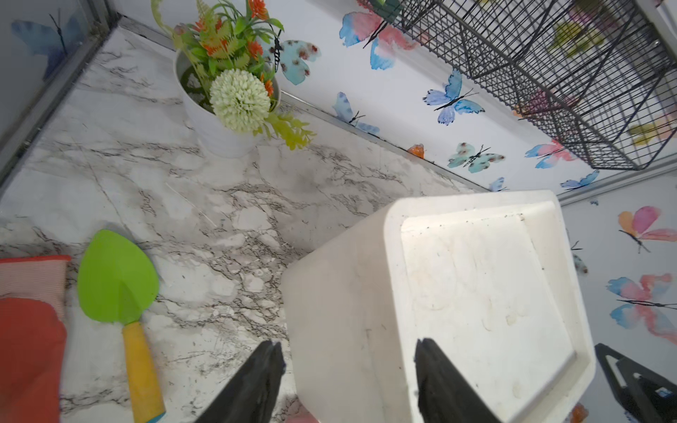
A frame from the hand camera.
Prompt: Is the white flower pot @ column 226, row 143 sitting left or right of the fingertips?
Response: left

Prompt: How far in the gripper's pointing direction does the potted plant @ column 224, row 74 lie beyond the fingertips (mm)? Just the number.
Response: 235

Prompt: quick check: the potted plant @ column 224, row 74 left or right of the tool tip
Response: left

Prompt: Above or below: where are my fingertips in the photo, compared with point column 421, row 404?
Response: above

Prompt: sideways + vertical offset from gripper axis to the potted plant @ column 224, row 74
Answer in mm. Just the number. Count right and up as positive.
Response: -128, 100

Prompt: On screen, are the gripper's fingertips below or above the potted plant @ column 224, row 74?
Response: below

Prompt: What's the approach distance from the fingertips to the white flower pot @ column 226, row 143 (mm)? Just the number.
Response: 290

